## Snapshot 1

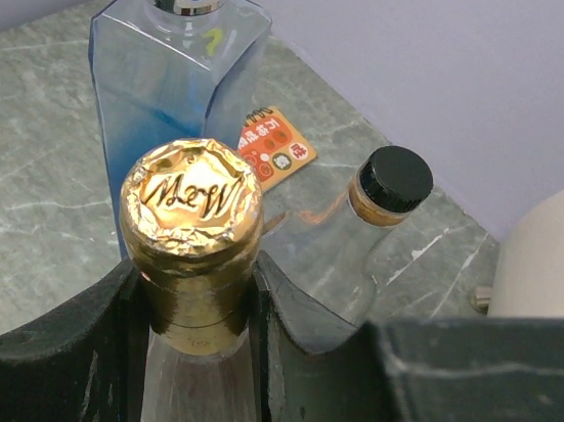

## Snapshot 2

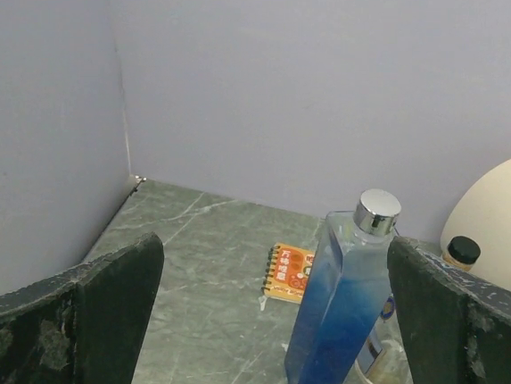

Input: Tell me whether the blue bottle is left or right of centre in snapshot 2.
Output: Right.
